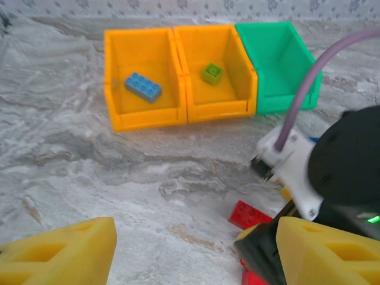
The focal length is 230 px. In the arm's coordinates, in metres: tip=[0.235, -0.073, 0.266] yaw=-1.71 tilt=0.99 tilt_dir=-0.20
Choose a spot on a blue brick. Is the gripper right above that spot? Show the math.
Blue brick: pixel (142, 86)
Where the gripper would land: (178, 266)
Offset right in the image ≈ -0.076 m
Offset up in the image ≈ 0.285 m
Image right, in the arm's axes = (cos(yaw), sin(yaw)) = (cos(-1.71), sin(-1.71)) = (-0.139, -0.990)
Image up, in the arm's axes = (-sin(yaw), cos(yaw)) = (0.990, -0.139)
Move = offset right × image right + offset up × image up = -0.076 × (-0.139, -0.990) + 0.285 × (0.990, -0.139) = (0.293, 0.036) m
Goal = tip + move = (0.235, -0.073) + (0.293, 0.036) = (0.528, -0.037) m
Distance to move = √(0.293² + 0.036²) = 0.295 m
Lined up (within 0.02 m)? 0.295 ≥ 0.02, so no
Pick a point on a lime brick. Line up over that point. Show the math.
Lime brick: pixel (212, 73)
Where the gripper would land: (178, 266)
Offset right in the image ≈ 0.052 m
Offset up in the image ≈ 0.330 m
Image right, in the arm's axes = (cos(yaw), sin(yaw)) = (cos(-1.71), sin(-1.71)) = (-0.139, -0.990)
Image up, in the arm's axes = (-sin(yaw), cos(yaw)) = (0.990, -0.139)
Move = offset right × image right + offset up × image up = 0.052 × (-0.139, -0.990) + 0.330 × (0.990, -0.139) = (0.319, -0.097) m
Goal = tip + move = (0.235, -0.073) + (0.319, -0.097) = (0.554, -0.170) m
Distance to move = √(0.319² + (-0.097)²) = 0.333 m
Lined up to begin with (within 0.02 m)? 0.333 ≥ 0.02, so no
